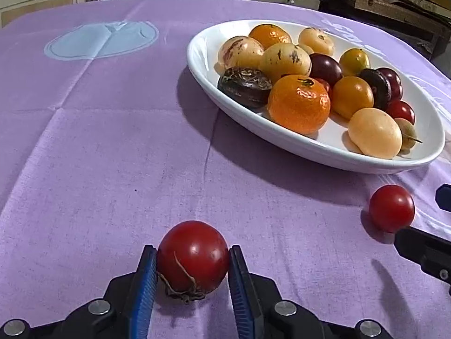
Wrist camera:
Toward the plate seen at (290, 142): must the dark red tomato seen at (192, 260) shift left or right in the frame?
right
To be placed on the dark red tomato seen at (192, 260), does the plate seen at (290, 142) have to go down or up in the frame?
down
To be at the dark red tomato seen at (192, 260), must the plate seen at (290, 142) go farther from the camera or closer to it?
closer
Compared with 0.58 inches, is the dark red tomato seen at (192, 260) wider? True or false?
True.
